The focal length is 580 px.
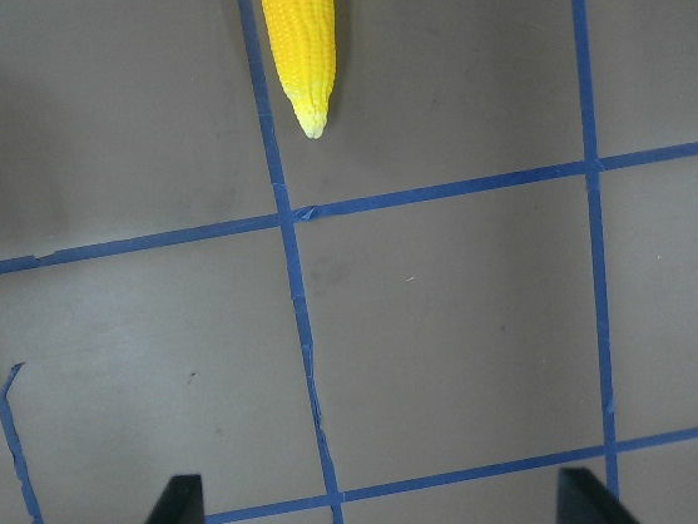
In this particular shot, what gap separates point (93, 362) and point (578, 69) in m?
0.431

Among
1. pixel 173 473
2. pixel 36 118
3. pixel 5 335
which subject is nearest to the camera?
pixel 36 118

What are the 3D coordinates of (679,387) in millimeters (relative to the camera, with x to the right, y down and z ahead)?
(279, 106, 494)

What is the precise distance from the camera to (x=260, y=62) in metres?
0.418

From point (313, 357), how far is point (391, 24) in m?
0.257

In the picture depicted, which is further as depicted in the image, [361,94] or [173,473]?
[173,473]

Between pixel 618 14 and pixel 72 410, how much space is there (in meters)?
0.514

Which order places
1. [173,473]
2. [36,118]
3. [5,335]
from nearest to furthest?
[36,118], [5,335], [173,473]

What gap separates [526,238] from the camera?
0.459m

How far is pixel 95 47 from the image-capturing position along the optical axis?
40.7 centimetres

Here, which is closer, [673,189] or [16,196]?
[16,196]

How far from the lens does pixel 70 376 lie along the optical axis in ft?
1.473

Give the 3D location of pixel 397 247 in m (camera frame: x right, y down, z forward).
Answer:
(0.038, -0.011, 0.452)

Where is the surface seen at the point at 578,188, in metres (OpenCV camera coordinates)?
(0.177, -0.056, 0.455)

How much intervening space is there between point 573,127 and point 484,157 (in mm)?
71

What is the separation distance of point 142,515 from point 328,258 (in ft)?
0.877

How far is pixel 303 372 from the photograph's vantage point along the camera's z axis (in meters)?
0.464

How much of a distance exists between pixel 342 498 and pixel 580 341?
237 mm

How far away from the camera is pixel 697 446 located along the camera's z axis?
506mm

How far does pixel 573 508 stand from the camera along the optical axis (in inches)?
5.35

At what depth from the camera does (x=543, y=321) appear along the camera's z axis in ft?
1.553

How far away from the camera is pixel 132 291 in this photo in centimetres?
44.1
